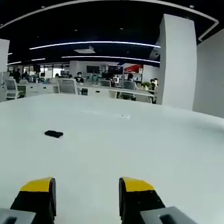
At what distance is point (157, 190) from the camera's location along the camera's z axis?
0.522ft

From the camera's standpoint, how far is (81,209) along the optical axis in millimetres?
115

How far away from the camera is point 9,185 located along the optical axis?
0.115 metres

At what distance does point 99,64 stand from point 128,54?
1.213 m

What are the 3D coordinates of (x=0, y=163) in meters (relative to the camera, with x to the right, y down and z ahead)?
(-0.171, 0.080, 0.149)

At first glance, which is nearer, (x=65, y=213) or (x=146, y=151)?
(x=65, y=213)

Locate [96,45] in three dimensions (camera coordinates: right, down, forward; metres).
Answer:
(-0.505, -2.562, 4.797)

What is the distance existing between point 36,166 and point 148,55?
17.651 ft

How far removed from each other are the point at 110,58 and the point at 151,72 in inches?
64.85

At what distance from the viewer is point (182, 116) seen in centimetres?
77.1

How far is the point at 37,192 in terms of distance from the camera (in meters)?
0.068

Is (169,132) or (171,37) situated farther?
(171,37)

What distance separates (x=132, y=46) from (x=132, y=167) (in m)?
5.212

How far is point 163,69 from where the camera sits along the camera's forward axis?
8.644 feet

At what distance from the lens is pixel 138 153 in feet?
0.863

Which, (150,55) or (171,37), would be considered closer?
(171,37)

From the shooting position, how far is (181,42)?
224.3 centimetres
